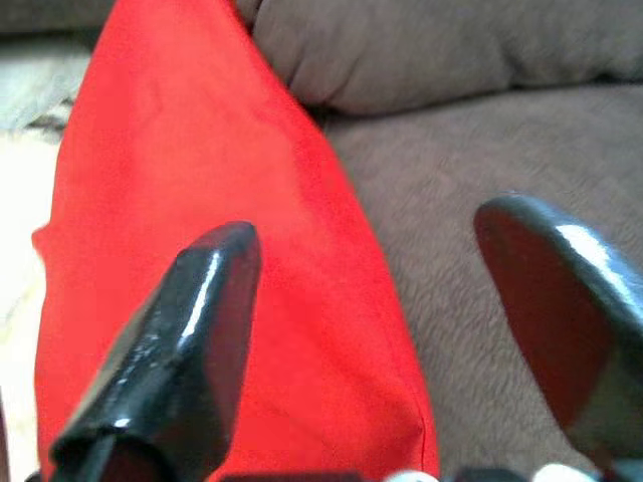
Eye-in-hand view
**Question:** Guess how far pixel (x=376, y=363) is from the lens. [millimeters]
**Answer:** About 160 millimeters

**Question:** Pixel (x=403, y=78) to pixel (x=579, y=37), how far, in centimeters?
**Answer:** About 10.4 centimeters

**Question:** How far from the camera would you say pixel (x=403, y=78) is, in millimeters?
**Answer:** About 227 millimeters

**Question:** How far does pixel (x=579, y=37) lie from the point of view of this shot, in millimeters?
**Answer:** About 229 millimeters

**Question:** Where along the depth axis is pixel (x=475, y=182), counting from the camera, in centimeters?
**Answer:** About 22.4 centimeters

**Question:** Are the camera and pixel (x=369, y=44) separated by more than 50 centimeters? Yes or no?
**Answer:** No

